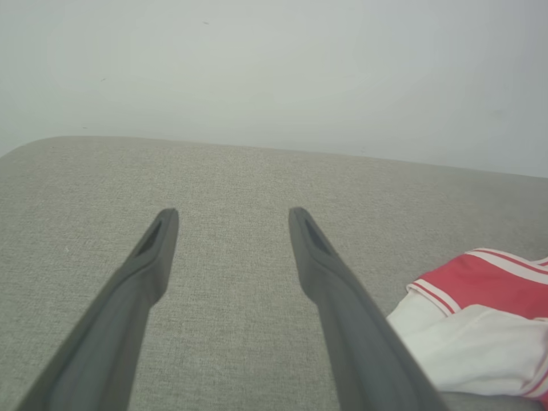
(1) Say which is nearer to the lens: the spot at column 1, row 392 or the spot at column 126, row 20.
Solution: spot at column 1, row 392
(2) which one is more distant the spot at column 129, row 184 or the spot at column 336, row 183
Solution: spot at column 336, row 183
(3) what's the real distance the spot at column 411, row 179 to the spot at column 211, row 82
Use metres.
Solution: 0.407
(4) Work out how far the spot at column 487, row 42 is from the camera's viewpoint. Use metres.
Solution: 0.551
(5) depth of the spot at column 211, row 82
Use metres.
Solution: 0.548
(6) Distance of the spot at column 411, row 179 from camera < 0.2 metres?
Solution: no
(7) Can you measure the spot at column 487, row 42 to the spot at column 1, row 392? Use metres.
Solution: 0.825
